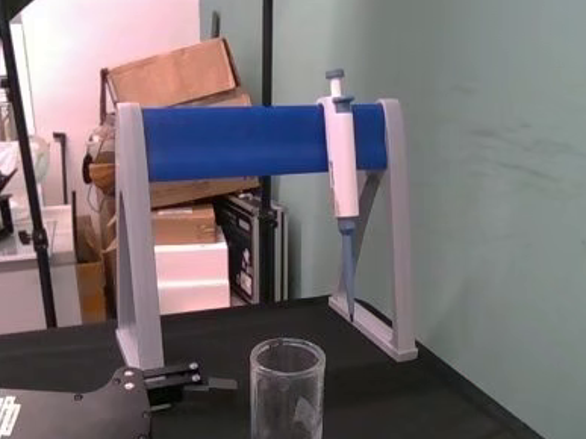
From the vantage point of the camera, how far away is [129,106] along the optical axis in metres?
0.53

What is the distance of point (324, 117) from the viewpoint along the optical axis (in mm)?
618

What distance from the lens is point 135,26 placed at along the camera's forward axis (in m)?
2.63

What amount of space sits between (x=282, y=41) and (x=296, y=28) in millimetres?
100

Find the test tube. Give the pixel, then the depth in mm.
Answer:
(288, 414), 142 mm

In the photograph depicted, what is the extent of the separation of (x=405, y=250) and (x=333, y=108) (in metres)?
0.17

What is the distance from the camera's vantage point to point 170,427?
52.9 cm

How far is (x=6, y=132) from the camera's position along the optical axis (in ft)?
5.39

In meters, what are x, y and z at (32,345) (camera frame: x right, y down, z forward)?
(-0.302, 0.147, 0.662)

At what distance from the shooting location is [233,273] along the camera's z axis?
190.5 cm

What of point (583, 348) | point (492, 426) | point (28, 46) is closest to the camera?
point (492, 426)

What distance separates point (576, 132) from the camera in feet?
2.74

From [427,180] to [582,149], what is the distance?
1.172 ft

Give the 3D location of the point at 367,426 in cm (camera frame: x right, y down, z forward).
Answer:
(6.7, 18.9, 54.0)

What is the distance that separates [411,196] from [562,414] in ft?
1.61

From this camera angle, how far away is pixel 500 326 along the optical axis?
1.00 m

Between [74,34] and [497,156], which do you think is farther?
[74,34]

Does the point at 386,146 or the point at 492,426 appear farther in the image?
the point at 386,146
